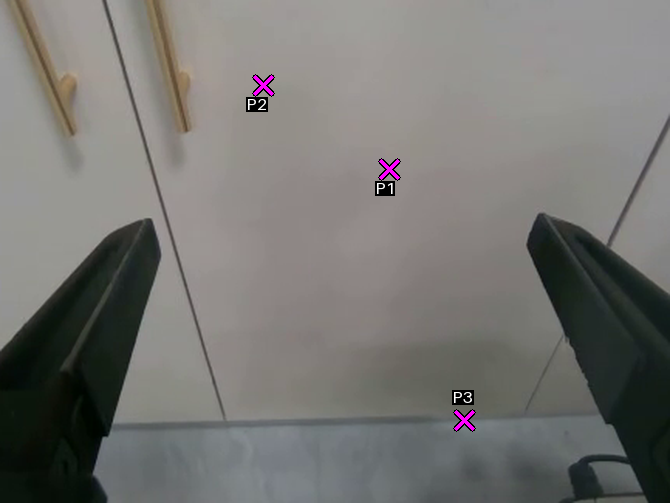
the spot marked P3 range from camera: 806mm
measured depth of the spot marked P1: 396mm
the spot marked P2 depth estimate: 340mm
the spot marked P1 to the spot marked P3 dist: 551mm
